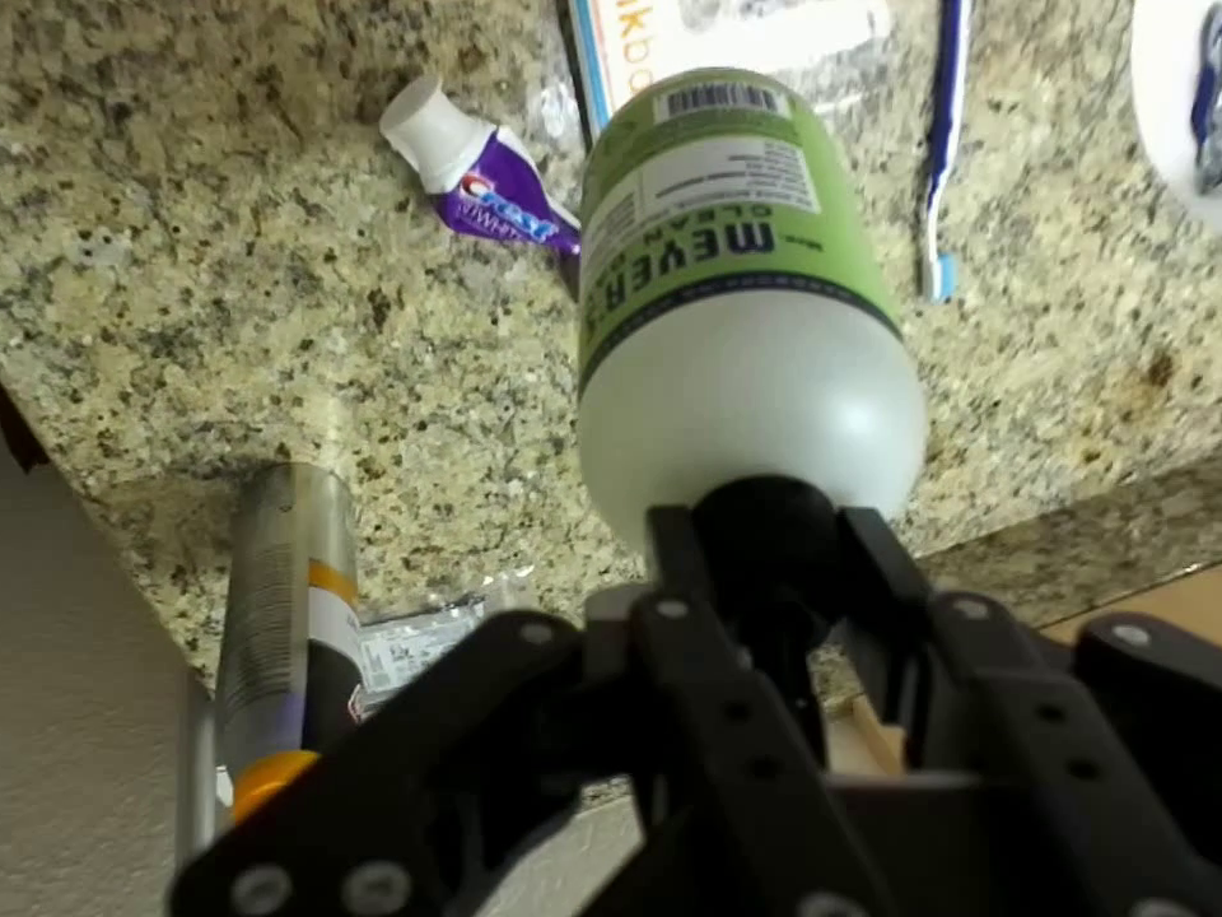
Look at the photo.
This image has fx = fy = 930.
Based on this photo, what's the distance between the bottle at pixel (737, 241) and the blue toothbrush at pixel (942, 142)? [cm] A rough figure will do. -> 30 cm
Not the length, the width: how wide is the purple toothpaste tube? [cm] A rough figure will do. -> 4 cm
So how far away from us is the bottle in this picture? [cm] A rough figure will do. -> 17 cm
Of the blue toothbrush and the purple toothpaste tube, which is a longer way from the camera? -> The blue toothbrush
